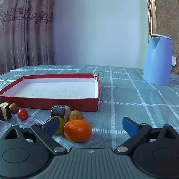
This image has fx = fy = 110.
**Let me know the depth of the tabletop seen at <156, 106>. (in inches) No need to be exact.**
Depth: 10 in.

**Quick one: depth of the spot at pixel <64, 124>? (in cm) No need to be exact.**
It's 17 cm away.

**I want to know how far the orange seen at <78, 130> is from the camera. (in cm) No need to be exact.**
Somewhere near 15 cm.

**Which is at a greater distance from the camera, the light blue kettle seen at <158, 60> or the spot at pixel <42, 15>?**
The spot at pixel <42, 15>, I'd say.

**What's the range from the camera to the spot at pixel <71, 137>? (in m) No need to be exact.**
That's 0.15 m.

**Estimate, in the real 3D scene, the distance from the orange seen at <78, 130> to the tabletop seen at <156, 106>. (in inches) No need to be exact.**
roughly 9 in

